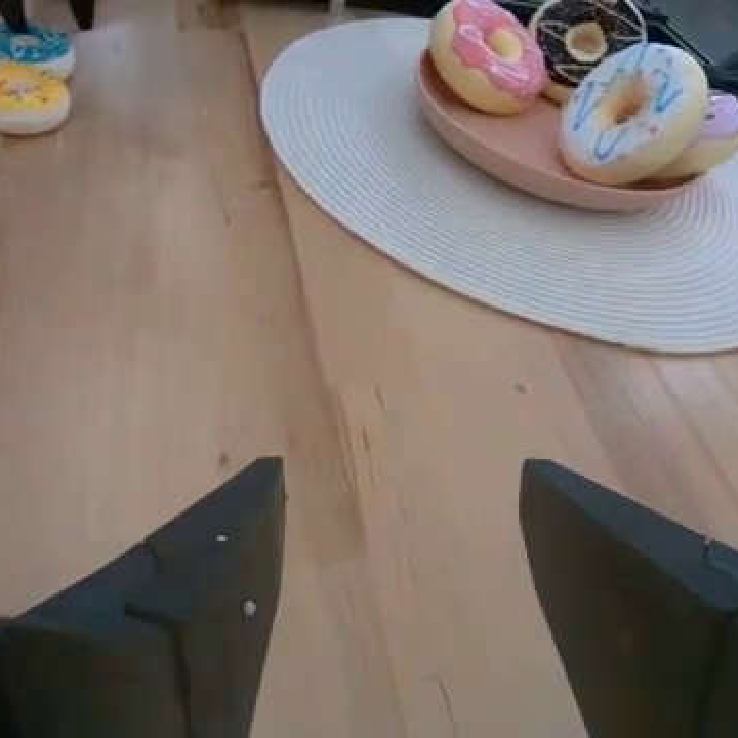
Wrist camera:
- In an upside-down mirrored copy of this picture, flipped only top to bottom, which half holds the blue-frosted white donut at (37,48): left or right?
- left
- When the small yellow donut at (19,101) is dragged toward the photo's centre, which side of it trails, left or right?
- left
